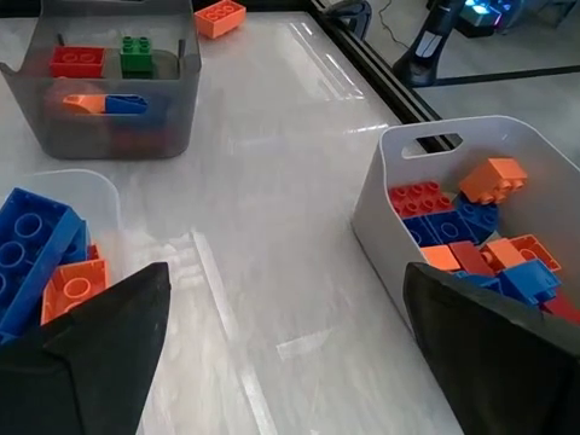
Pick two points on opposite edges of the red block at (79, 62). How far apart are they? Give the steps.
Physical span ≈ 5.0 cm
Opposite edges: (51, 61), (103, 63)
Span in pixels = √((103 - 51)² + (63 - 61)²) = 52 px
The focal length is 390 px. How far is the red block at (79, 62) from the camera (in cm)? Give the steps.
Depth = focal length · physical span / span in pixels = 390 · 5.0 / 52 = 37.5 cm
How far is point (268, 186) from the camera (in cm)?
34.0
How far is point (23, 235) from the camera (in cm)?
19.4
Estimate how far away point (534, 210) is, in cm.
29.8
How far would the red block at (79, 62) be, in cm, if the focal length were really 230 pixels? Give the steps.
Depth = focal length · physical span / span in pixels = 230 · 5.0 / 52 = 22.1 cm
